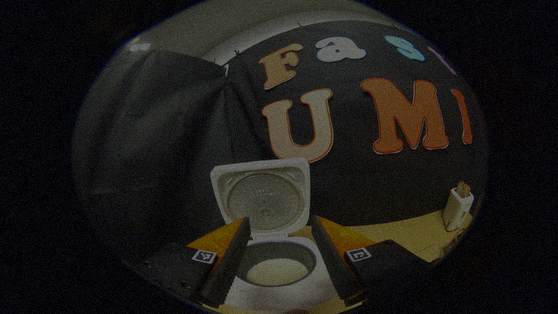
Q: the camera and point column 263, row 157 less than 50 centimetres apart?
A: no
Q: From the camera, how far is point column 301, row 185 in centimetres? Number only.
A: 31.8
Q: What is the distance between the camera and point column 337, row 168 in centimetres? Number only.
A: 46.4
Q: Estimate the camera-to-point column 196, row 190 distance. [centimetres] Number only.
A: 58.4
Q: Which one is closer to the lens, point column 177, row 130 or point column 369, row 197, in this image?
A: point column 369, row 197
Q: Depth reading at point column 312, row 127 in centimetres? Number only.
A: 48.7
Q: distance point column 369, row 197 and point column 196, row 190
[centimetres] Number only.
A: 76.3
